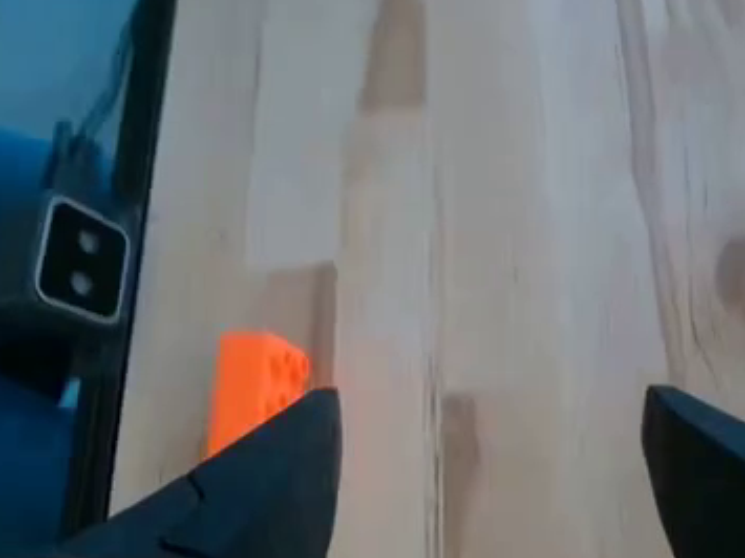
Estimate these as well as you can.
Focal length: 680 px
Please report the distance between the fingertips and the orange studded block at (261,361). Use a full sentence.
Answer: The distance from the fingertips to the orange studded block at (261,361) is 151 millimetres.
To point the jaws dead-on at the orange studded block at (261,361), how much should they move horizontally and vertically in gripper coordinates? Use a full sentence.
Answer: To center the orange studded block at (261,361) on the tool axis, the gripper moves 72 millimetres to the left and 49 millimetres down.
